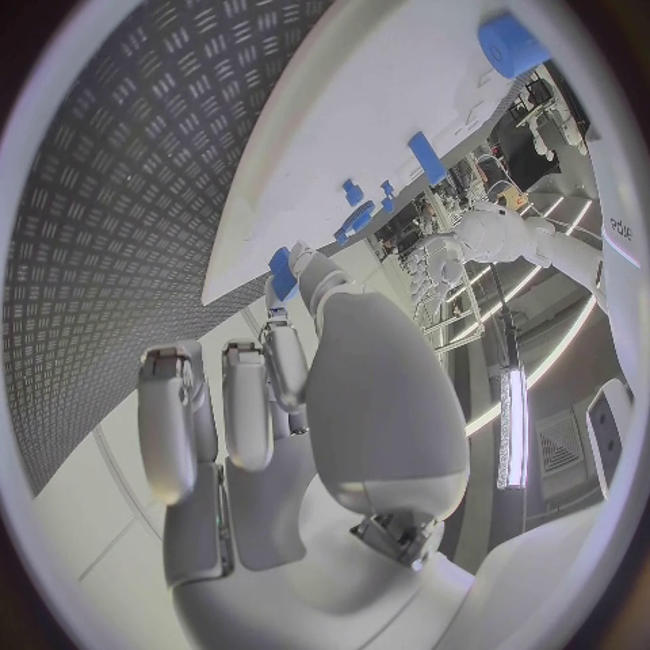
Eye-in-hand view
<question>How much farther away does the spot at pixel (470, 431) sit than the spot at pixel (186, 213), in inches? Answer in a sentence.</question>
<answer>The distance from the camera to the spot at pixel (470, 431) exceeds that to the spot at pixel (186, 213) by 41.6 inches.</answer>
